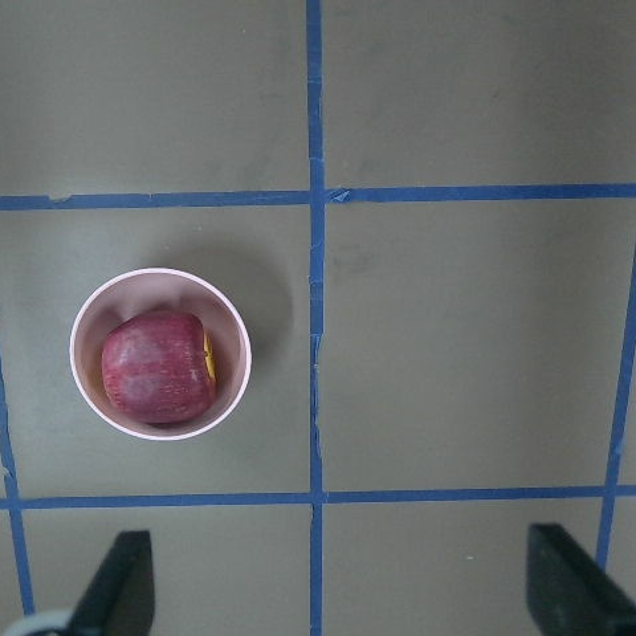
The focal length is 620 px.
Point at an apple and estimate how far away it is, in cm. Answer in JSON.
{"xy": [159, 380], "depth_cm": 38.9}
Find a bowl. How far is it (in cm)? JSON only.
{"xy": [135, 292], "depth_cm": 43.6}
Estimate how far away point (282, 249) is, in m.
0.443
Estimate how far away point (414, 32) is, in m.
0.407
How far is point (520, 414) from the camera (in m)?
0.474
